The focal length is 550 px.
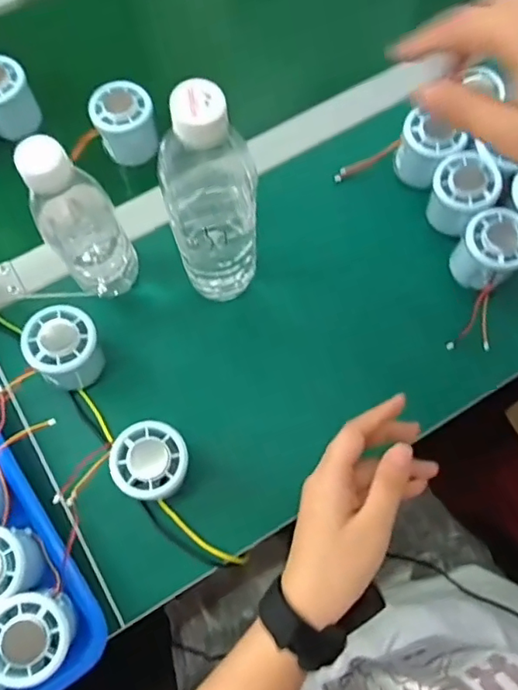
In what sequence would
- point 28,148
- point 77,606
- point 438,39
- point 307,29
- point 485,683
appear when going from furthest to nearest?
point 307,29 > point 77,606 > point 28,148 > point 485,683 > point 438,39

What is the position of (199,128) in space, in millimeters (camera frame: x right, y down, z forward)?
(-33, -122, 313)

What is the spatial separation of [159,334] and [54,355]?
11.4cm

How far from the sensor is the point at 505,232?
0.474 m

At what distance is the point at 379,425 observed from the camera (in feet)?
1.215

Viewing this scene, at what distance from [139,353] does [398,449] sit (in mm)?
267

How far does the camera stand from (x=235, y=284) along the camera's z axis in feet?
1.635

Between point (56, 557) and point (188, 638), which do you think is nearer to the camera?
point (56, 557)

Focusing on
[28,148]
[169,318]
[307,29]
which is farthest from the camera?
[307,29]

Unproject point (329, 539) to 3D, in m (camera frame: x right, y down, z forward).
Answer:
(0.044, 0.120, 0.341)

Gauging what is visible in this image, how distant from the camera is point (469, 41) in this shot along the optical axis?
0.265 metres

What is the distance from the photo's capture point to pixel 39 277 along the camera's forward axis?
533 mm

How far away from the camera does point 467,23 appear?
26.5cm

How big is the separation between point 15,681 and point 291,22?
926mm

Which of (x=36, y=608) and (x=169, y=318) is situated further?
(x=169, y=318)

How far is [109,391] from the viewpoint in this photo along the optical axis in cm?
50.6

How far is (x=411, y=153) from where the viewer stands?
1.707ft

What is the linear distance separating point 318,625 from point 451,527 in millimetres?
360

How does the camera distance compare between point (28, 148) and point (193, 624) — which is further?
point (193, 624)

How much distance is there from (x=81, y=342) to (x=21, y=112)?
0.295 metres

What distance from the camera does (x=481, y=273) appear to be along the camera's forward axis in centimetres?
48.7

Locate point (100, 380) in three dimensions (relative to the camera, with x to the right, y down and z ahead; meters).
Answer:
(-0.144, 0.032, 0.502)
